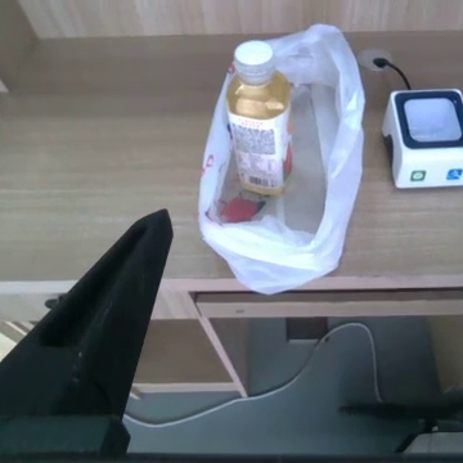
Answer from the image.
Width-wise, the bottle comes in at 0.06 metres.
As far as I can tell, the bag is 0.39 metres from the camera.
Relative to the camera, the bottle sits at a depth of 0.42 metres.
